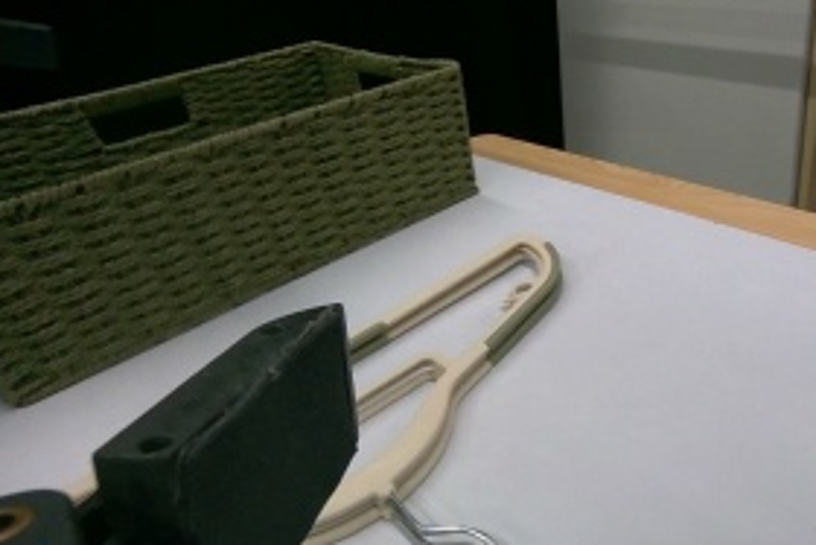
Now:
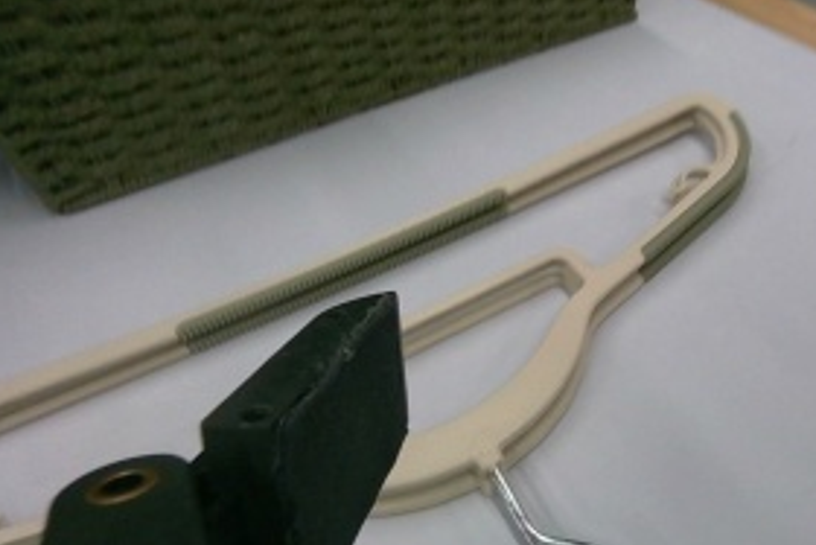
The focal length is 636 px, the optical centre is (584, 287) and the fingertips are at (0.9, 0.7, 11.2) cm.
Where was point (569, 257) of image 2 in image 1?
[434, 357]
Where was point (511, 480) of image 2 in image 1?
[405, 505]
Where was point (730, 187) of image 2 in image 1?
[548, 292]
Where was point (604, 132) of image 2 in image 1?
[455, 271]
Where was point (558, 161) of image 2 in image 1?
[423, 296]
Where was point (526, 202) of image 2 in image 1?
[402, 330]
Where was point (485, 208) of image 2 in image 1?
[371, 337]
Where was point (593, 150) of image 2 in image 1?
[448, 285]
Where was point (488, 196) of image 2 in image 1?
[372, 328]
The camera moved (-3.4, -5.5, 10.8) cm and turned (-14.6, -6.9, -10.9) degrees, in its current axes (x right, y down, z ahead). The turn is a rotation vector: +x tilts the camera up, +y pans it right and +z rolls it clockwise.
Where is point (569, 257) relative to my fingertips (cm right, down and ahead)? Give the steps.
Same point in image 1: (434, 357)
Lens distortion: small
With the camera's turn undone = (434, 357) rotated by (14.6, 6.9, 10.9) degrees = (517, 173)
Shift in y = 173 - 257 = -84 px
Pixels from centre = 173 - 287 = -114 px
Depth = (focal length * move down - pixels from centre * move ahead) / shift = (636 * (-5.5) - (-114) * 10.8) / (-84) = (-3498 - (-1231.2)) / (-84) = -2266.8 / (-84) = 27.0 cm
Right of the camera = (x - centre x) * depth / focal length = (569 - 584) * 27.0 / 636 = -0.6 cm
Down from the camera = (y - centre y) * depth / focal length = (257 - 287) * 27.0 / 636 = -1.3 cm
Offset = (right, down, depth) - fingertips = (-0.6, -1.3, 27.0) - (0.9, 0.7, 11.2) = (-1.5, -2.0, 15.8) cm
Between the fingers? no
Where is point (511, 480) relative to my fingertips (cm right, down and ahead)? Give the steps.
Same point in image 1: (405, 505)
Lens distortion: small
With the camera's turn undone = (405, 505) rotated by (14.6, 6.9, 10.9) degrees = (471, 305)
Shift in y = 305 - 480 = -175 px
Pixels from centre = 305 - 287 = 18 px
Depth = (focal length * move down - pixels from centre * move ahead) / shift = (636 * (-5.5) - 18 * 10.8) / (-175) = (-3498 - 194.4) / (-175) = -3692.4 / (-175) = 21.1 cm
Right of the camera = (x - centre x) * depth / focal length = (511 - 584) * 21.1 / 636 = -2.4 cm
Down from the camera = (y - centre y) * depth / focal length = (480 - 287) * 21.1 / 636 = 6.4 cm
Offset = (right, down, depth) - fingertips = (-2.4, 6.4, 21.1) - (0.9, 0.7, 11.2) = (-3.3, 5.7, 9.9) cm
Between the fingers? no
